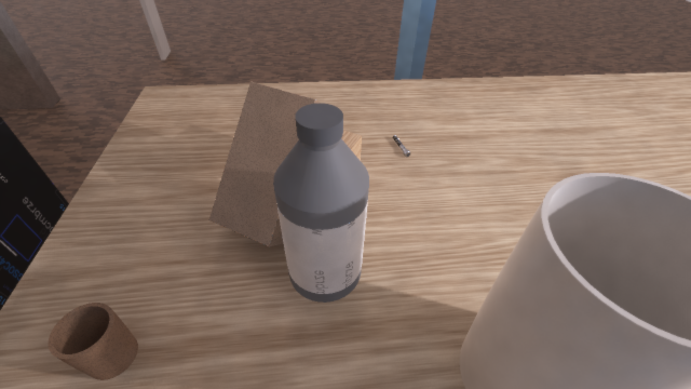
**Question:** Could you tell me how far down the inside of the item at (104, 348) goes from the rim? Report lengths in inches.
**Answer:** Roughly 1.8 in.

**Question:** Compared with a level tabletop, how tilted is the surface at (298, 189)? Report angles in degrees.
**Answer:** Roughly 57 degrees.

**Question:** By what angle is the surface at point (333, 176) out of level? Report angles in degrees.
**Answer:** Roughly 57 degrees.

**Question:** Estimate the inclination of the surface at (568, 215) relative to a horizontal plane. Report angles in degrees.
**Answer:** Roughly 90 degrees.

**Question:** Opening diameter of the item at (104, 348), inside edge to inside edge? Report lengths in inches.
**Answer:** Roughly 1.3 in.

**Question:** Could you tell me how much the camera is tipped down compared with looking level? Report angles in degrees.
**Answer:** Roughly 45 degrees.

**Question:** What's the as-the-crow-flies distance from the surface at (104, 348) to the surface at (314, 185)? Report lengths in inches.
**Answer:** Roughly 7.3 in.

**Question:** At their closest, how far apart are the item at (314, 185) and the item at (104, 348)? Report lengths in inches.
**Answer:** Roughly 5.1 in.

